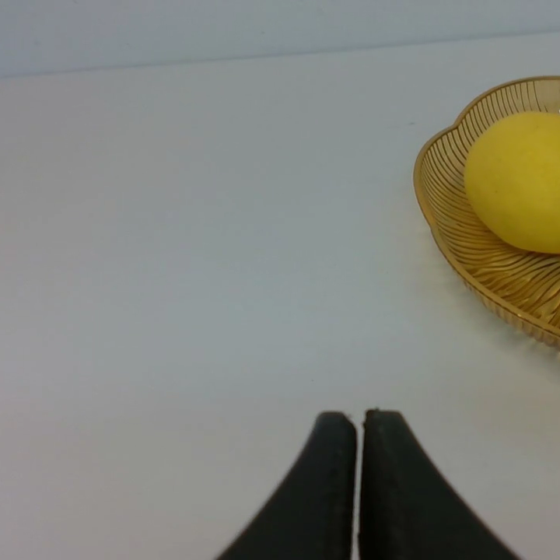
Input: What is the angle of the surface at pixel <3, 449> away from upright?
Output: Approx. 90°
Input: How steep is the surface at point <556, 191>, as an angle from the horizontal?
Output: Approx. 49°
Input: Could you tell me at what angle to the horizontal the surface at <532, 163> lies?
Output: Approx. 35°
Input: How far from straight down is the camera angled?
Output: Approx. 49°
